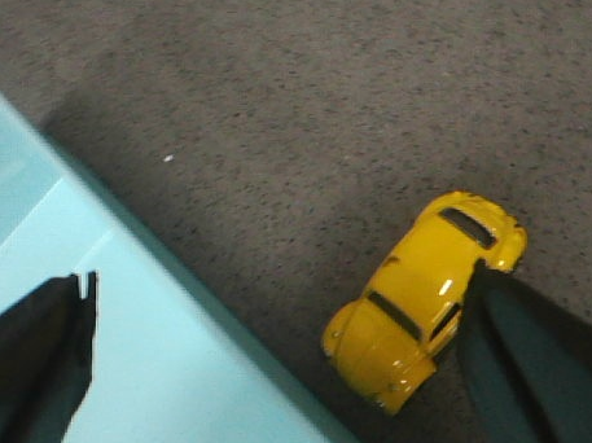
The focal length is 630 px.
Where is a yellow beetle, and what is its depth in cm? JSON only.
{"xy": [381, 340], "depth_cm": 27.4}
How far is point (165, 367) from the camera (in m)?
0.33
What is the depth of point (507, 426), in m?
0.09
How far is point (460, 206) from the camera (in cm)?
28.6
